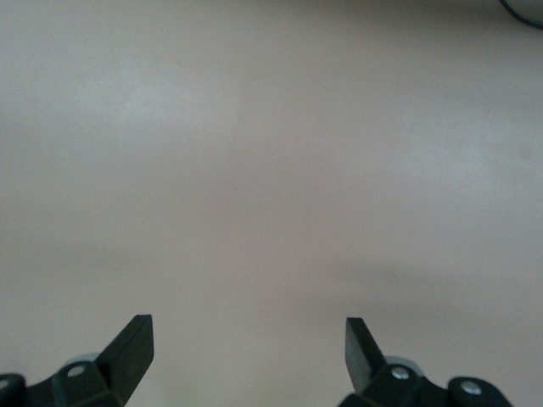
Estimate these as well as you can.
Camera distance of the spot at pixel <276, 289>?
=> roughly 0.604m
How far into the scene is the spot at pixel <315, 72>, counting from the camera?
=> roughly 0.557m
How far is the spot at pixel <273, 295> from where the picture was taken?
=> roughly 0.606m
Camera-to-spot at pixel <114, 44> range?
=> roughly 0.554m
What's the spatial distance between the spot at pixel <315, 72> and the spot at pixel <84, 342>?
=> roughly 0.654m
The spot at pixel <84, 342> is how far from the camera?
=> roughly 0.620m
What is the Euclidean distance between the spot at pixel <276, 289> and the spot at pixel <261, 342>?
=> roughly 0.107m
